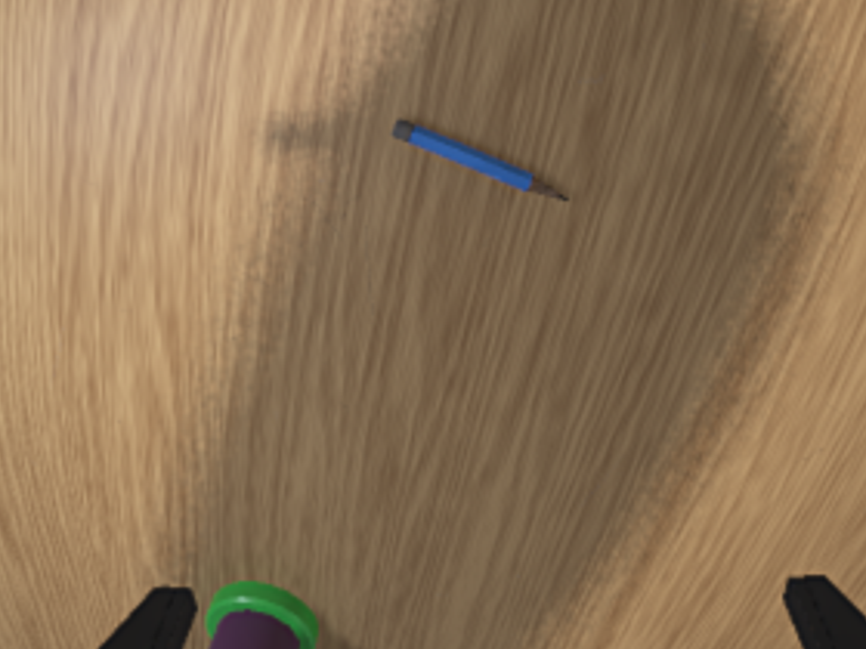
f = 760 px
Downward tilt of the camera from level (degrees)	63
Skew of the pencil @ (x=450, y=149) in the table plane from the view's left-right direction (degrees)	22
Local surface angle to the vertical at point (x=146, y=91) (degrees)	90
